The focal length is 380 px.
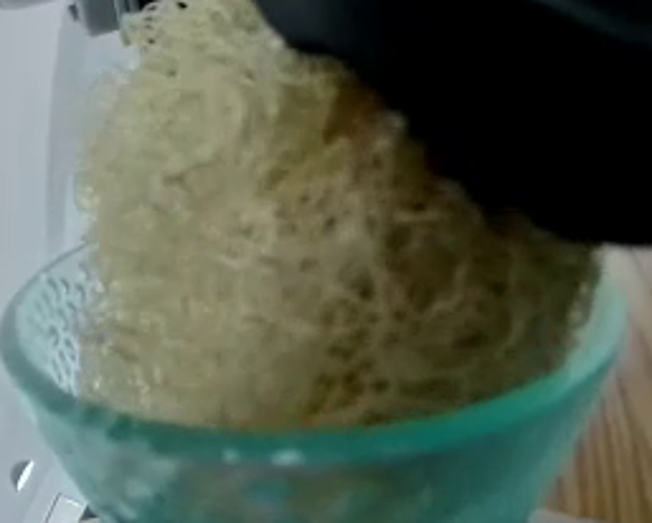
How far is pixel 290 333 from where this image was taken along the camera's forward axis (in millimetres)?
40

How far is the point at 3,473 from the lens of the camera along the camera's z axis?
3475 mm

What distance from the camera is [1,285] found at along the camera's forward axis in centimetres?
269.7

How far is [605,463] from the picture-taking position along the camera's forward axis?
0.215m

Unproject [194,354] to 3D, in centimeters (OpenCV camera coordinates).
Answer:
(-1.5, 1.0, 4.1)

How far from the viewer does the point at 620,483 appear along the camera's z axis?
0.643 feet

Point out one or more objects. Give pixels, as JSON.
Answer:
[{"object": "pale green textured glass cup", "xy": [315, 498]}]

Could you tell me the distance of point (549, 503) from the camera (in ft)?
0.751

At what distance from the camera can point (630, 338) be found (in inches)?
10.12

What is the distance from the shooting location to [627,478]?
194mm
